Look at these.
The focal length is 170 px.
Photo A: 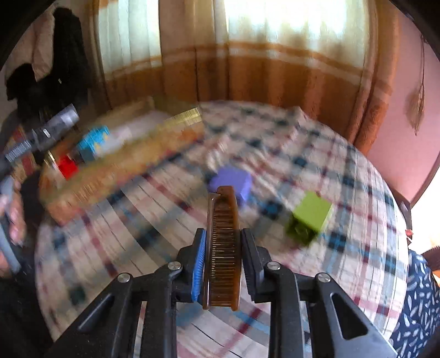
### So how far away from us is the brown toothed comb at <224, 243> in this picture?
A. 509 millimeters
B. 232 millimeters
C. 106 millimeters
C

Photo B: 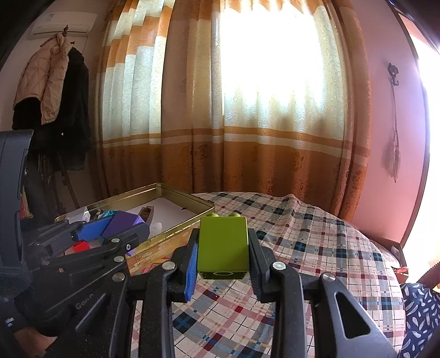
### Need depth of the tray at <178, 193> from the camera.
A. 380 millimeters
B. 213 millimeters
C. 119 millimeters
A

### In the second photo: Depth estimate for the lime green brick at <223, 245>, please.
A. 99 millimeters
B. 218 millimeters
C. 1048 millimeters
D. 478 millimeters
A

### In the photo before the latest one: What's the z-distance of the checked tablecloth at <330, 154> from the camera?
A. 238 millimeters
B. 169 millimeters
A

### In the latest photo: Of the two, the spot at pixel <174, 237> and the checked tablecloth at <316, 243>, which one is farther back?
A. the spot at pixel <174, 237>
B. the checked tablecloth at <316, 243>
B

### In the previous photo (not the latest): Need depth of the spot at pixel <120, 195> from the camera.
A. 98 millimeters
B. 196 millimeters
B

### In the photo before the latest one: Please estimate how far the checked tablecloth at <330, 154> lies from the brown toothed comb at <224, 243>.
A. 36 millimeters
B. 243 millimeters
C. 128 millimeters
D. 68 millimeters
B

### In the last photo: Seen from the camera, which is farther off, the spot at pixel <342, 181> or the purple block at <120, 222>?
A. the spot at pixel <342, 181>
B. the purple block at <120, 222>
A

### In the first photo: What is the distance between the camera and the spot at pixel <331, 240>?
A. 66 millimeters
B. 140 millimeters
B

